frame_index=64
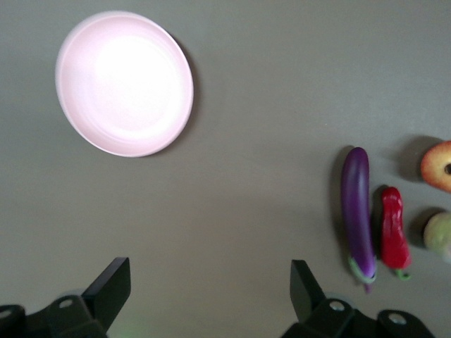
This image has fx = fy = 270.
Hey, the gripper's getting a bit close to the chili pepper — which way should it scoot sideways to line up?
right
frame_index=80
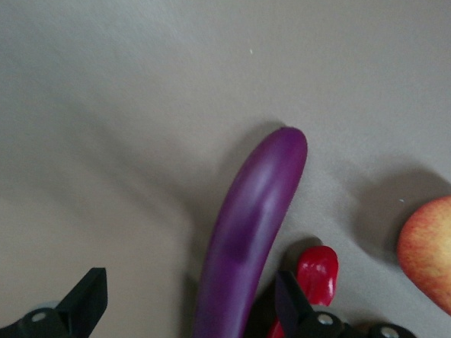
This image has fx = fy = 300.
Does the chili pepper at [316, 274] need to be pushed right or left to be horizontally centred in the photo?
left
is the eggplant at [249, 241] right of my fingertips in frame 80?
yes
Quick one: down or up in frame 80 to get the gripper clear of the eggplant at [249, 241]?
down
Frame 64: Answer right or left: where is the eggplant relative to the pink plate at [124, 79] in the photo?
right
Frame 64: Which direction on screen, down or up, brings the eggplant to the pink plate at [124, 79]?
up
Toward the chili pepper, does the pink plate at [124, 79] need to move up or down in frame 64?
down
